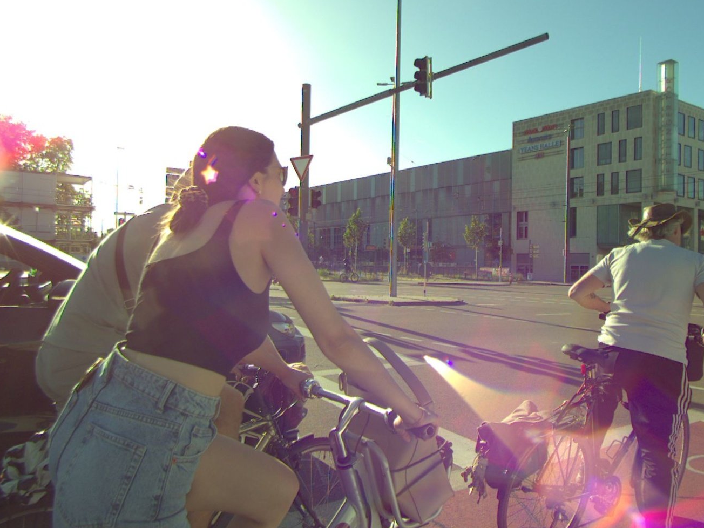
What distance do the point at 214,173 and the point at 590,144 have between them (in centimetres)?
7213

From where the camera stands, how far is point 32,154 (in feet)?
191

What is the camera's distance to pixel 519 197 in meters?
73.2

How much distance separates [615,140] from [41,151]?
66.9 metres

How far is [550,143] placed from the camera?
69.7 metres

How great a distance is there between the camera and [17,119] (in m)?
60.7

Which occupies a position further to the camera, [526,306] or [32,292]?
[526,306]

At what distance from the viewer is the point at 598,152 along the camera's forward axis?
65.1m

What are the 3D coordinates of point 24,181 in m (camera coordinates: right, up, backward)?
(-27.13, 6.54, -42.38)

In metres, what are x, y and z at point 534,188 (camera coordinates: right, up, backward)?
(23.91, 9.56, -71.50)

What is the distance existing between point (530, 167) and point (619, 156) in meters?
11.2

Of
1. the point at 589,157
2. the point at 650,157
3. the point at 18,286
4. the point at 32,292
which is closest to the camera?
the point at 32,292

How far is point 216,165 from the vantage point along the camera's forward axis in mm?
1135

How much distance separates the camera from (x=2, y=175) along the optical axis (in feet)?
136

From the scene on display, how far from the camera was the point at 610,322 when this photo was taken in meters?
2.79

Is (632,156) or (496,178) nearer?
(632,156)

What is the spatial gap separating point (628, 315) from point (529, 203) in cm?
7309

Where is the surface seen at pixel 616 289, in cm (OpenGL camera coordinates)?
(135, -12, -281)

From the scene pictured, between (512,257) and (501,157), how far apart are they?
13.6 metres

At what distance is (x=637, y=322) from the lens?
2.74m

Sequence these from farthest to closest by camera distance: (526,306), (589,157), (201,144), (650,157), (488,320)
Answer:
(589,157) > (650,157) > (526,306) > (488,320) > (201,144)

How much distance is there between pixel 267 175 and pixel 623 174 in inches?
2746

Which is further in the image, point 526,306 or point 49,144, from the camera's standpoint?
point 49,144
